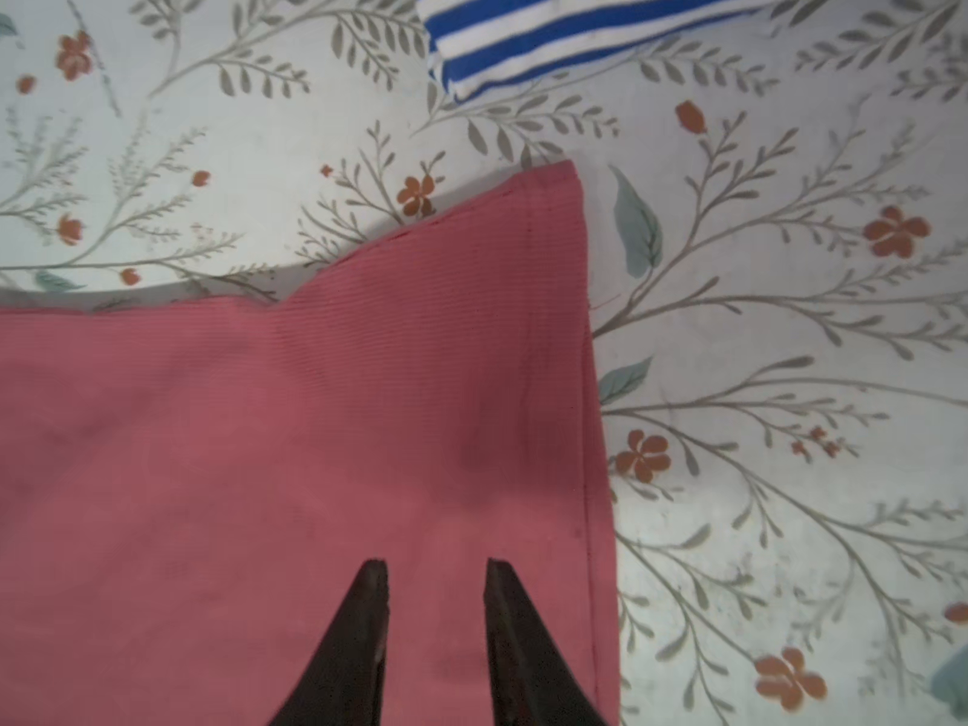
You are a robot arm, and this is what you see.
From the striped cloth @ [495, 41], is the gripper toward the left or right edge of the image?

left

For the striped cloth @ [495, 41], the stationary target, which direction must the red cloth @ [136, 487] be moved horizontally in the image?

right

down or up in the image to keep the gripper away from the striped cloth @ [495, 41]?

down

